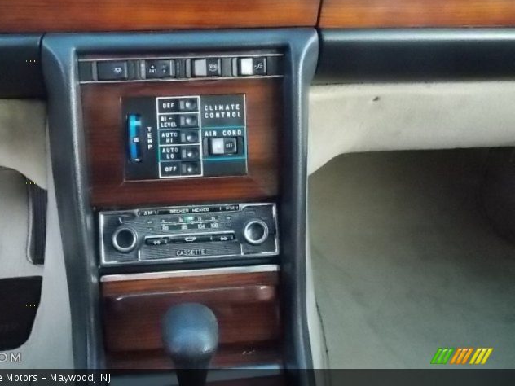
the wood veneer console trim at pixel [217, 292] length estimate - 183 millimeters
the wood veneer console trim at pixel [217, 292] depth (from camera) - 1007 millimeters
the car radio at pixel [188, 234] length - 182 millimeters
the wood grain trim panel at pixel [191, 186] range from camera - 989 millimeters
direct distance the wood veneer console trim at pixel [217, 292]–the wood grain trim panel at pixel [191, 186] - 117 millimeters
